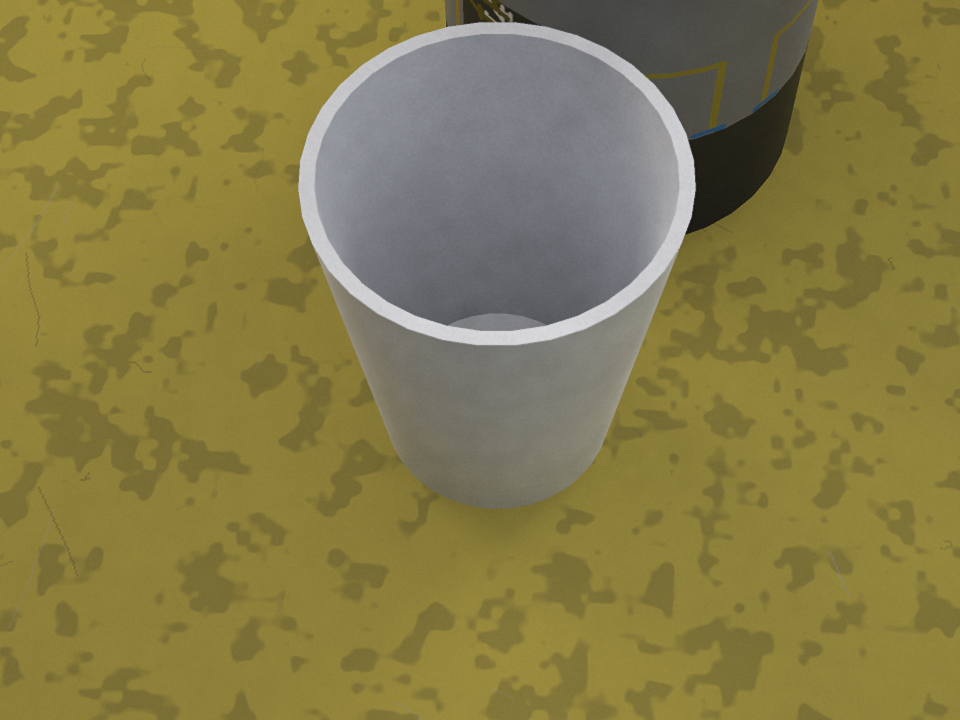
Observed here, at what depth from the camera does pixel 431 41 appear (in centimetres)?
35.0

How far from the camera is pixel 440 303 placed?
412 mm

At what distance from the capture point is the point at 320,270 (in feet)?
1.42

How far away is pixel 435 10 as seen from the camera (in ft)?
1.55

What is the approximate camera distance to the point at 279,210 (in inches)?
17.38

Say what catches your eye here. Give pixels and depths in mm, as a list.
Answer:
- cup [497, 237]: 399 mm

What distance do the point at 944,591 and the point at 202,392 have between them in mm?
175

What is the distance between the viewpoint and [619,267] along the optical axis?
380 millimetres

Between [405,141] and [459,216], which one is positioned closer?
[405,141]

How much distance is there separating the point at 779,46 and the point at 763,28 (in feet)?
0.04

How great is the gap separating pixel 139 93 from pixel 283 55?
0.04 meters

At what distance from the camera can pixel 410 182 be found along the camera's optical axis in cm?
37.6

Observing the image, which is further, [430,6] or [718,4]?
[430,6]

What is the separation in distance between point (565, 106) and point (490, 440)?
2.76 inches

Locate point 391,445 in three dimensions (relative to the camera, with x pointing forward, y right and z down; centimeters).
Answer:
(40.8, -2.0, 2.0)

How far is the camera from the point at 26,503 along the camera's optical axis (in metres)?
0.40

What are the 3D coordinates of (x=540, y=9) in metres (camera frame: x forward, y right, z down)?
(0.370, 0.013, -0.073)
